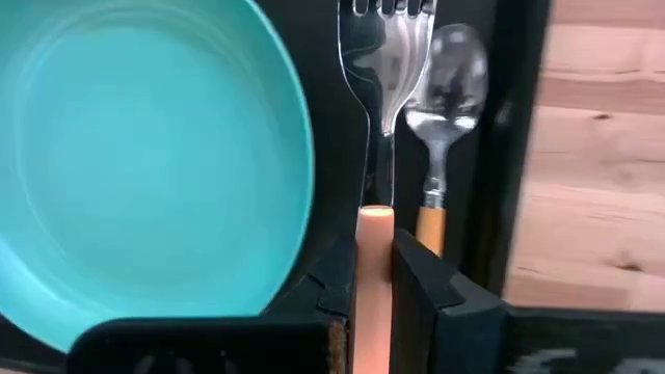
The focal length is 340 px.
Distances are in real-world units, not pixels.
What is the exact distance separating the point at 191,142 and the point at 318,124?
0.09 m

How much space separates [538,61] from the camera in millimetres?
173

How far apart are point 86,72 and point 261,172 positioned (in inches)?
5.53

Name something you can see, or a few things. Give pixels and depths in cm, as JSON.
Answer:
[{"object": "fork", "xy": [390, 52], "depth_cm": 10.9}, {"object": "orange-handled spoon", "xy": [445, 72], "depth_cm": 18.3}]

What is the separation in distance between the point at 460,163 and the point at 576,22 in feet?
0.32

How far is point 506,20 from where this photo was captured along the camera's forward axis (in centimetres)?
18.2

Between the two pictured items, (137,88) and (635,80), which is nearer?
(635,80)

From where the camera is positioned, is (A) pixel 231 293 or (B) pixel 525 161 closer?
(B) pixel 525 161

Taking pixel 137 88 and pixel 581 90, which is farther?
pixel 137 88

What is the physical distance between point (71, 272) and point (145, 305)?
0.06m

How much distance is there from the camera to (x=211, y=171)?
22.3 centimetres

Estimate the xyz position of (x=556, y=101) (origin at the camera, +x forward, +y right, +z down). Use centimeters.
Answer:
(19.1, 12.4, -4.9)

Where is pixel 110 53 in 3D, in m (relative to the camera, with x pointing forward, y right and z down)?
(0.222, -0.153, -0.089)

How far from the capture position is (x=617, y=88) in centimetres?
18.6

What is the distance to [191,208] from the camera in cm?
22.8

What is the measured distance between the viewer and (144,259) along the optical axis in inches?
9.36

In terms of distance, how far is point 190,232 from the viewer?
23.0cm

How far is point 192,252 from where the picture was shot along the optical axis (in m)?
0.23
